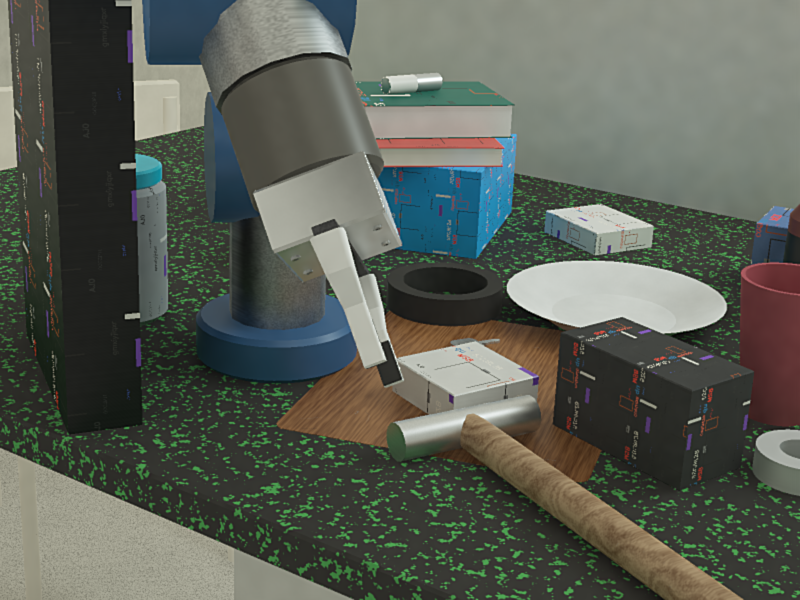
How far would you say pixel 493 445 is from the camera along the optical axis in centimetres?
87.6

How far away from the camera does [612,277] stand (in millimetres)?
1244

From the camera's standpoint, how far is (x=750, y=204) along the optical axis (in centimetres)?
149.8

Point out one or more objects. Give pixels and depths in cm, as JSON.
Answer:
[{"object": "box", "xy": [461, 378], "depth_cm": 96.6}, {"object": "plate", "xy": [616, 295], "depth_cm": 122.6}]

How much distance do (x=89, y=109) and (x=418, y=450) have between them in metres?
0.308

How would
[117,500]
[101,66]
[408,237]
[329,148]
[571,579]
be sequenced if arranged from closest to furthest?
[329,148] → [571,579] → [101,66] → [408,237] → [117,500]

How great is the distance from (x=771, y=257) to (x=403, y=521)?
0.569 metres

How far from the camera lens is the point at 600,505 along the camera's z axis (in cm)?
79.6

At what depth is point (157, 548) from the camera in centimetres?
257.8

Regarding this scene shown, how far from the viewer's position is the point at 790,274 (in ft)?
3.282

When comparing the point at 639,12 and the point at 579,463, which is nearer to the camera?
the point at 579,463

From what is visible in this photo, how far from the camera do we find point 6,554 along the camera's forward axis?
99.77 inches

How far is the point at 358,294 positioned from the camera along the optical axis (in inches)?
24.76

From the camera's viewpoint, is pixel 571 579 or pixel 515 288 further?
pixel 515 288

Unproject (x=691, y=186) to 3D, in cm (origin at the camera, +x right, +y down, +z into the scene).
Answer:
(33.6, -13.1, 153.3)

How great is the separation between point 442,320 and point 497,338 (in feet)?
0.171

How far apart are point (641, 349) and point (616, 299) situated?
0.307 metres

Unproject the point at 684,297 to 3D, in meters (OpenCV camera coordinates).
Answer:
(0.257, -0.002, 1.202)
